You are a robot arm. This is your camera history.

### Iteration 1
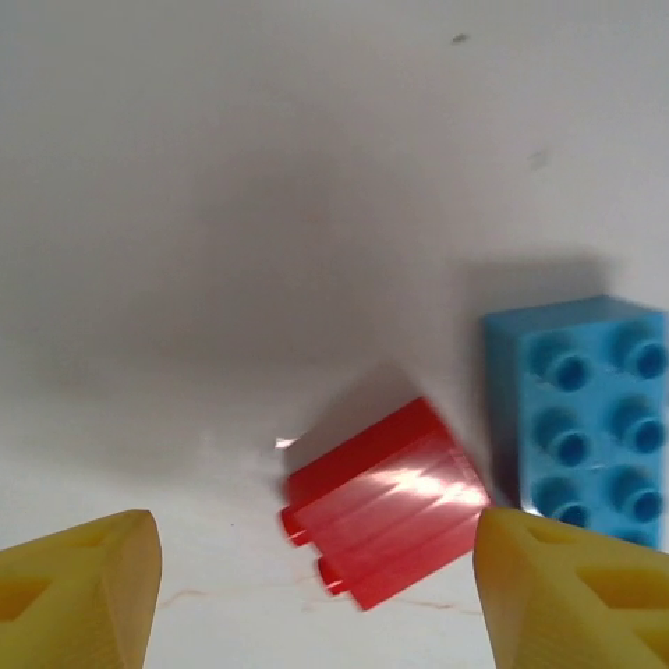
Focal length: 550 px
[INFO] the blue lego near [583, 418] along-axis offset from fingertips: 24 mm

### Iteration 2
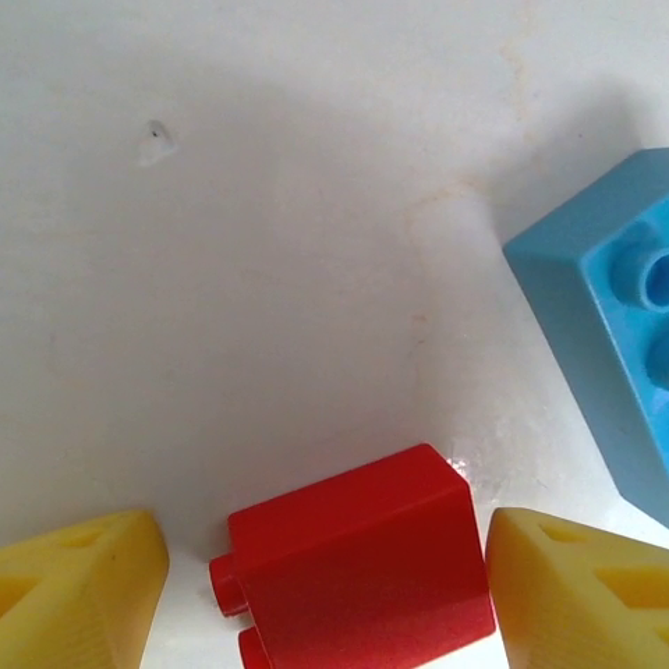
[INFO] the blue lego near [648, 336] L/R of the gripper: right

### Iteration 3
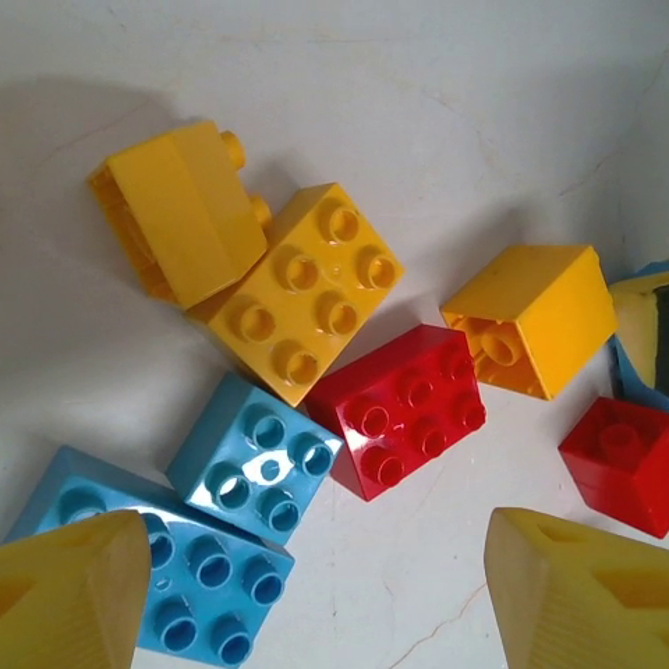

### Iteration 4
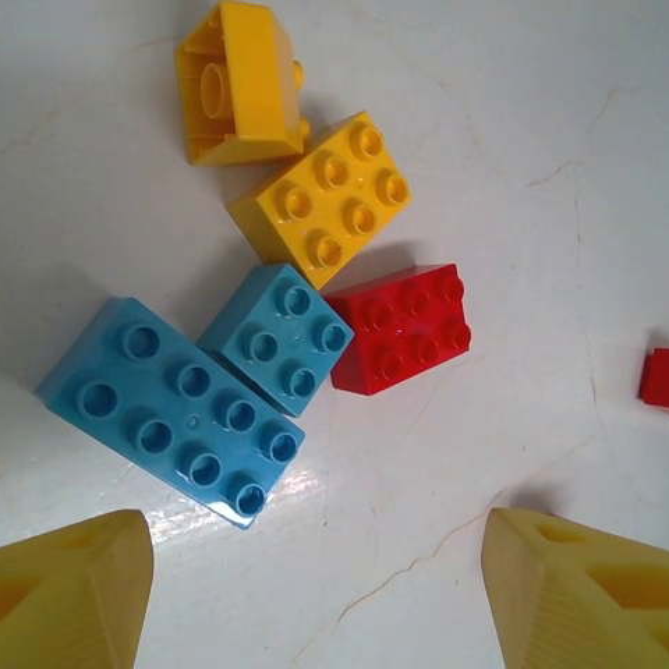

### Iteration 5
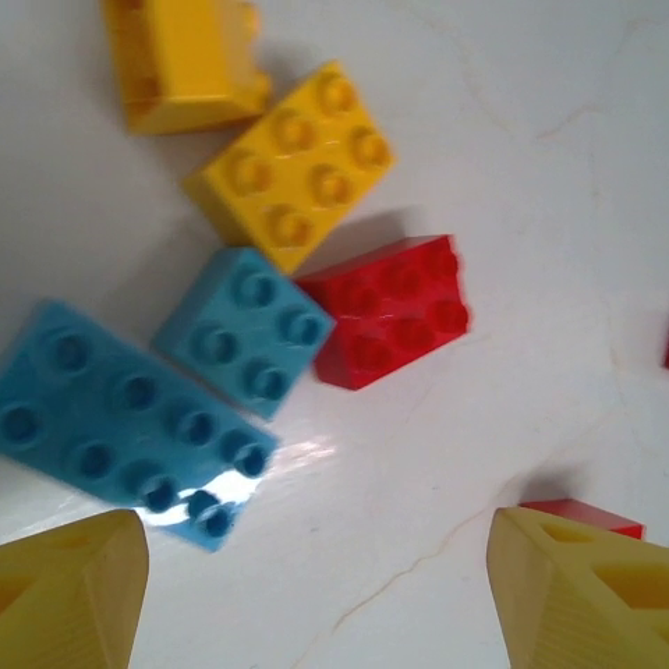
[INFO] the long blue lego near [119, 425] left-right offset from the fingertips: left by 41 mm
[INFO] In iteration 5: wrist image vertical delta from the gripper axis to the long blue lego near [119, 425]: up by 4 mm

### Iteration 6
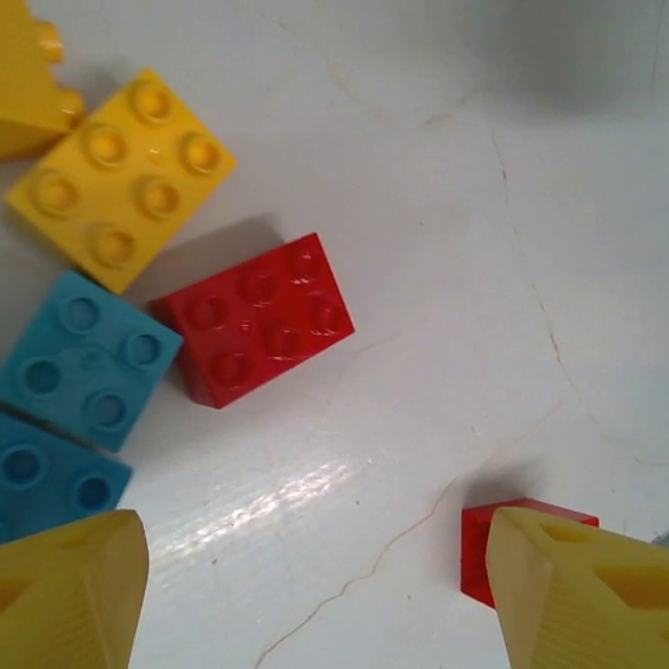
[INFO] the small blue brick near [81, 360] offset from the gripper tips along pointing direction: 38 mm
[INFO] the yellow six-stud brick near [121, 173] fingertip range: 92 mm
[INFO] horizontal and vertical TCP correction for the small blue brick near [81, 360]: left by 53 mm / up by 13 mm
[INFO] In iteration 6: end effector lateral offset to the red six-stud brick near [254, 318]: left by 16 mm
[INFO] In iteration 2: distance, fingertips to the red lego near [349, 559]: 11 mm
